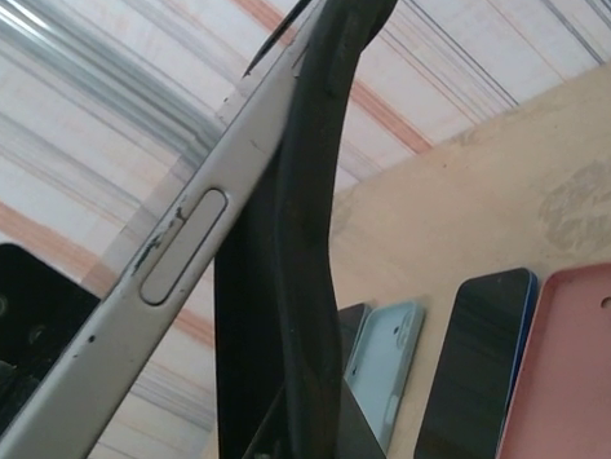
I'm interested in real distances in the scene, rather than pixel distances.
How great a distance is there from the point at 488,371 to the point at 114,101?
0.66 metres

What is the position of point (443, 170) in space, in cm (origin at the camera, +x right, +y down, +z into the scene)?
(15.2, -6.5, 55.6)

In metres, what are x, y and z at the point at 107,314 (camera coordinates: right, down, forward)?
(-0.028, 0.012, 0.073)

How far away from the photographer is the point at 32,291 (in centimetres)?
16.7

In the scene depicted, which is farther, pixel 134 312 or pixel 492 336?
pixel 492 336

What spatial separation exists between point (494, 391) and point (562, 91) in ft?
0.94

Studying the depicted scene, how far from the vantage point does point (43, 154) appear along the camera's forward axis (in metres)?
0.71

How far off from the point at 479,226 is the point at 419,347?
0.12 m

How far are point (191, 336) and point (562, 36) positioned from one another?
604 mm

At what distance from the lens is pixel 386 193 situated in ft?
2.13

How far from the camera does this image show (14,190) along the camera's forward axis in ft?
2.25

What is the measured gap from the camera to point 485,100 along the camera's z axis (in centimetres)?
51.9

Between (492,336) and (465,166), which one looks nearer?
(492,336)

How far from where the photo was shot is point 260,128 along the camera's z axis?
84mm

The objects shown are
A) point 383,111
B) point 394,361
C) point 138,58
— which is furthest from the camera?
point 138,58

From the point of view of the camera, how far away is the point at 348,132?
66.8 centimetres

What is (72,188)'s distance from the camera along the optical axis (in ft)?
2.36

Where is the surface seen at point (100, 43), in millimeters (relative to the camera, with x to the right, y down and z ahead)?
(-294, -266, 727)

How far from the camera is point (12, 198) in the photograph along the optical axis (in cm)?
68.3

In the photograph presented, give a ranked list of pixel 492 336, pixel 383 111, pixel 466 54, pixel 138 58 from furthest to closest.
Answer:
pixel 138 58, pixel 383 111, pixel 466 54, pixel 492 336

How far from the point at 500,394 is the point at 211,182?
291mm

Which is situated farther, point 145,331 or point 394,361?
point 394,361

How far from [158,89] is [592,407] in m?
0.69
